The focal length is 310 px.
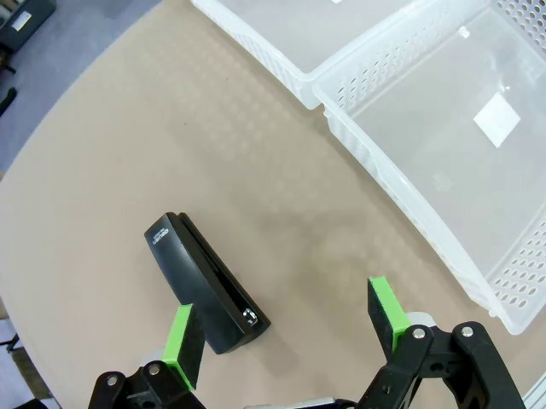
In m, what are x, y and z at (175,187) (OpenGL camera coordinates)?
(-0.087, 0.020, -0.264)

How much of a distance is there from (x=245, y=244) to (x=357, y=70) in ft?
0.520

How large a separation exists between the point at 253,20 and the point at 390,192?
212mm

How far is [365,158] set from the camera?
0.669 ft

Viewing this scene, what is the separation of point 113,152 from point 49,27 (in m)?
2.286

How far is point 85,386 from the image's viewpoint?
0.258 metres

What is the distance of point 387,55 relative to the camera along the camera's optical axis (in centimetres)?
20.2

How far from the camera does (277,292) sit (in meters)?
0.242

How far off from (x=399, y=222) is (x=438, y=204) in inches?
1.44

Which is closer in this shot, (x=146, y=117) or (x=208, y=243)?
(x=208, y=243)

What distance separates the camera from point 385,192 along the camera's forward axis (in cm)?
23.8

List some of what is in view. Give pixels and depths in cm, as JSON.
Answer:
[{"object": "black stapler", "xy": [206, 285], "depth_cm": 20.4}]

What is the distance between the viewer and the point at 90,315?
0.265m

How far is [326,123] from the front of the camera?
0.251m

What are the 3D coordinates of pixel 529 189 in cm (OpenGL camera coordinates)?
(23.5, 1.8, -21.5)

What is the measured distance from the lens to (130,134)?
27.8 cm

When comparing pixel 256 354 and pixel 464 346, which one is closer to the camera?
pixel 464 346

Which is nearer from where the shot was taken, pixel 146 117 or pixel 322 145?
pixel 322 145
